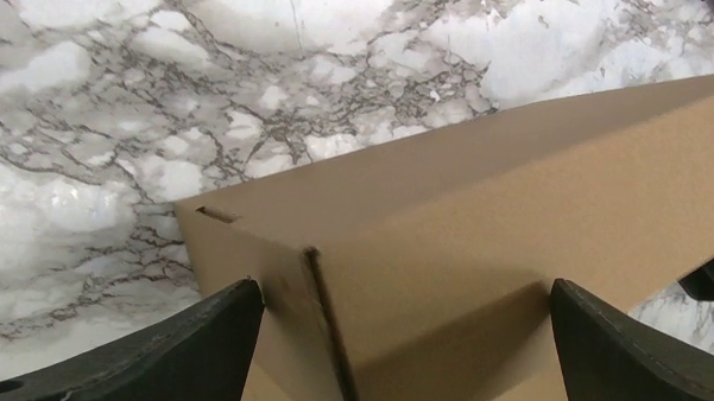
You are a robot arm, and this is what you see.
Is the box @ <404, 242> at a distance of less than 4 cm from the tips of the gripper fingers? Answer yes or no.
Yes
